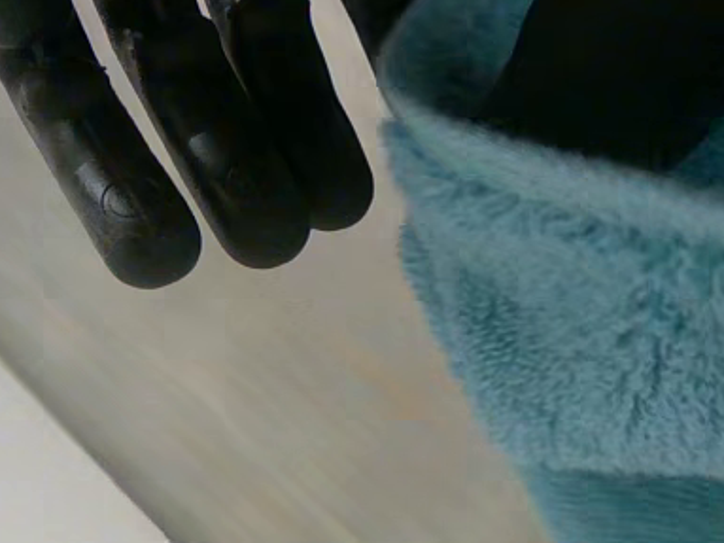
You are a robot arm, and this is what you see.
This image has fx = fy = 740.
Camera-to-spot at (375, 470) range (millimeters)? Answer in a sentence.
Along the camera's viewing axis, the spot at (375, 470) is 578 millimeters out.
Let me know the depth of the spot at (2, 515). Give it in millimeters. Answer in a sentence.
The spot at (2, 515) lies at roughly 647 millimeters from the camera.
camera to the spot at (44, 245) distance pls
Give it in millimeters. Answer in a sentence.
The estimated depth of the spot at (44, 245) from the camera is 743 millimeters.
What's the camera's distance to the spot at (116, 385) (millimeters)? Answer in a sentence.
In this image, the depth of the spot at (116, 385) is roughly 677 millimeters.
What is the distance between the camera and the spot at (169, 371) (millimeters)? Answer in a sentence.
From the lens, the spot at (169, 371) is about 660 millimeters away.
